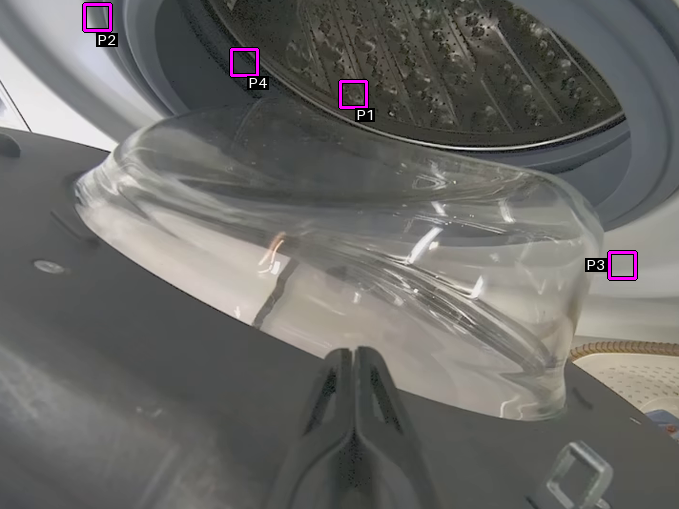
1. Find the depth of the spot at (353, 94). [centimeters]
Somewhere near 41.9 centimetres.
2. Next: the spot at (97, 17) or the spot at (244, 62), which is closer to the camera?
I'd say the spot at (97, 17).
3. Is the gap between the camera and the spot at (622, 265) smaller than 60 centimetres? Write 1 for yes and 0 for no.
1
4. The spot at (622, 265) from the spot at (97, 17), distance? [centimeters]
It comes to 38.0 centimetres.
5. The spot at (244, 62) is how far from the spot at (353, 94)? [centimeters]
About 10.5 centimetres apart.
